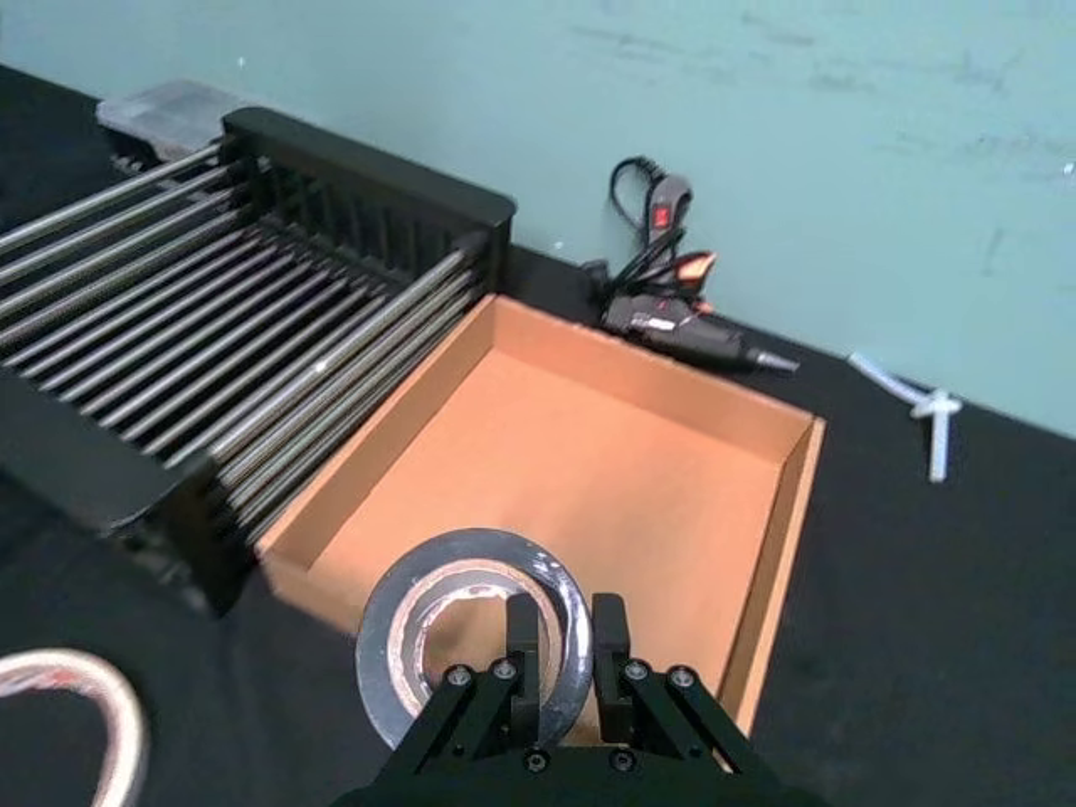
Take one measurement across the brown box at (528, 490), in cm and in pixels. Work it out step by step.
Actual size ≈ 20.6 cm
Edges: (347, 445), (792, 556)
Apparent size = √((792 - 347)² + (556 - 445)²) = 459 px
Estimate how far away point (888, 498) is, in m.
0.366
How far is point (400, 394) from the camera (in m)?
0.333
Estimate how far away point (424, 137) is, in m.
0.492
